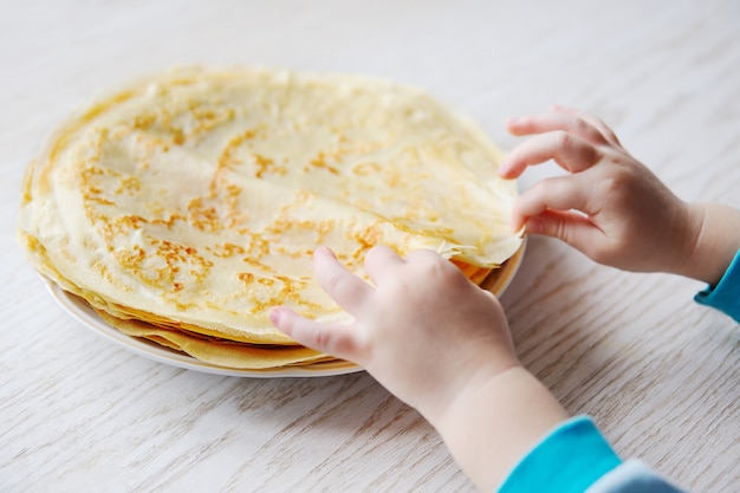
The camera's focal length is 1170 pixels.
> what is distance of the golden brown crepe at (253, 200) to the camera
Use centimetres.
~52.9 centimetres
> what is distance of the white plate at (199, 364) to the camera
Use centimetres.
~45.9 centimetres
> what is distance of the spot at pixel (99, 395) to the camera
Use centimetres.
~47.4 centimetres
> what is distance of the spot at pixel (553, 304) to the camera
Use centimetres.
~52.3 centimetres
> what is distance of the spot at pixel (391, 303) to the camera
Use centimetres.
~42.7 centimetres
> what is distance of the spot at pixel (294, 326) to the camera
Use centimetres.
~42.7 centimetres
